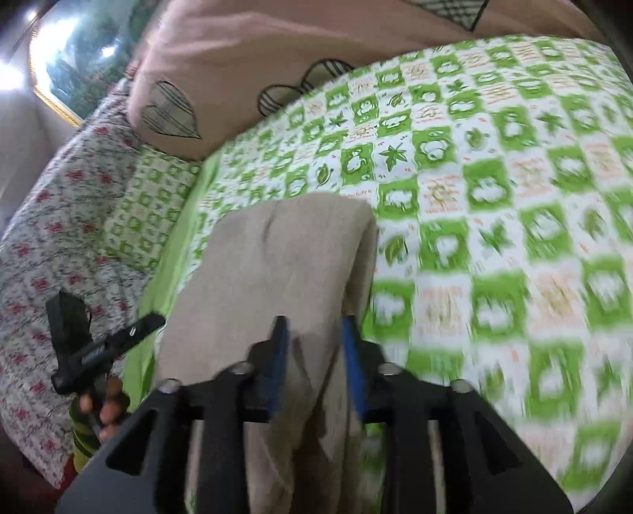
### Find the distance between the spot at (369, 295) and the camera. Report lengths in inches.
Roughly 6.6 inches.

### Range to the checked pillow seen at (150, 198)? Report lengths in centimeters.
About 53.8 centimeters.

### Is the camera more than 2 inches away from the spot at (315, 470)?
Yes

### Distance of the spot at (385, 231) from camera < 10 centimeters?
No

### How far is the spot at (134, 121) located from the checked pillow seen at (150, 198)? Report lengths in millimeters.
Around 250 millimeters.

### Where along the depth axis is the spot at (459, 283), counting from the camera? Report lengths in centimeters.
I'd estimate 14.0 centimeters.

